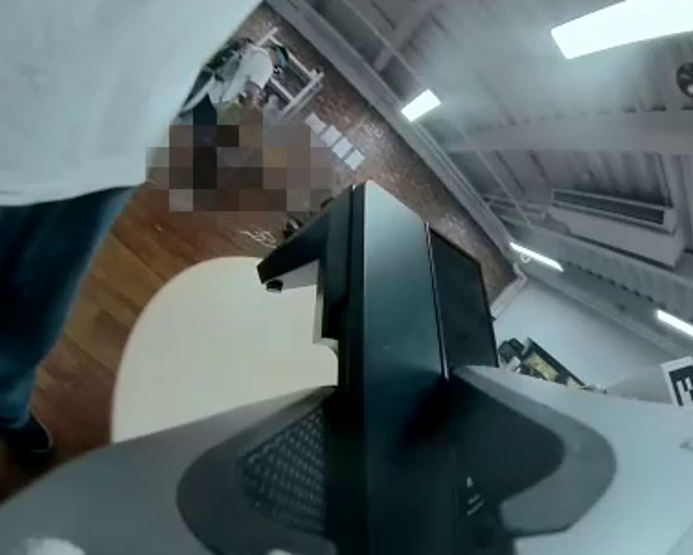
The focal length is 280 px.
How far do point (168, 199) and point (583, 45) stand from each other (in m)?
2.904

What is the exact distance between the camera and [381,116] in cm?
409.6

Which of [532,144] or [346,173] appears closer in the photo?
[532,144]

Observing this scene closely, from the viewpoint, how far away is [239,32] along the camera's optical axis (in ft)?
10.548

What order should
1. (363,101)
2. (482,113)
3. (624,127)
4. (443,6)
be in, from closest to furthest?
(624,127)
(443,6)
(482,113)
(363,101)

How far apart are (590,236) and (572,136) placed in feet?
4.504

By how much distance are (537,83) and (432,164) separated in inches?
107.25

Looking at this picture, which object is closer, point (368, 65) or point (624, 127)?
point (624, 127)

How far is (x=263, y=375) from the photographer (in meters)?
0.368

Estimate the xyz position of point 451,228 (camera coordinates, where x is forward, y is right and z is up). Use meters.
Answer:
(5.081, 2.040, 0.932)

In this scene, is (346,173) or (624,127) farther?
(346,173)

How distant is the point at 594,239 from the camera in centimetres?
248.7

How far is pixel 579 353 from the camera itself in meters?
3.544

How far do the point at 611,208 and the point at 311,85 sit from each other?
3.914 metres

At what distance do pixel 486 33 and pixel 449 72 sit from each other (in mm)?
991

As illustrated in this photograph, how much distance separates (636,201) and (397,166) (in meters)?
3.589

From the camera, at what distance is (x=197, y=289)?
38.3 centimetres

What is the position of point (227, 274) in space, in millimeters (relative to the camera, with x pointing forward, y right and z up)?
(471, -205, 2)

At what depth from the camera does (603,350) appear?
10.592ft

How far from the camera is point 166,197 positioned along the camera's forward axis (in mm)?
2008

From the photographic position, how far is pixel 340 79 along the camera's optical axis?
3.778 metres

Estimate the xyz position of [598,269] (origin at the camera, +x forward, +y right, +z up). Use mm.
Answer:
(3377, 3994, -2)

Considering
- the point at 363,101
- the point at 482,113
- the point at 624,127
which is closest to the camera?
the point at 624,127
